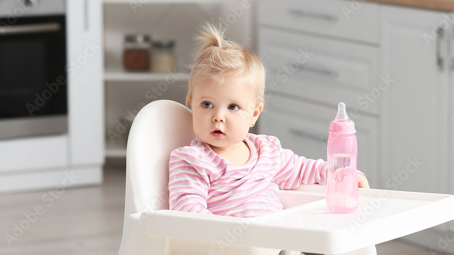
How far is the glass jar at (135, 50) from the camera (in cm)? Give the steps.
Endpoints: (137, 33), (137, 71)
True size ≈ 17.4 cm
Size in pixels = 71 − 33 = 38 px
Focal length ≈ 1630 px
Distance from the camera = focal length × true size / size in pixels = 1630 × 17.4 / 38 = 746.4 cm
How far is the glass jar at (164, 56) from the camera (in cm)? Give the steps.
Endpoints: (163, 40), (163, 72)
True size ≈ 14.8 cm
Size in pixels = 72 − 40 = 32 px
Distance from the camera = focal length × true size / size in pixels = 1630 × 14.8 / 32 = 753.9 cm
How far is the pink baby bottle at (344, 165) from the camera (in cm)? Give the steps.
Endpoints: (341, 102), (341, 214)
True size ≈ 16.7 cm
Size in pixels = 214 − 102 = 112 px
Distance from the camera = focal length × true size / size in pixels = 1630 × 16.7 / 112 = 243.0 cm
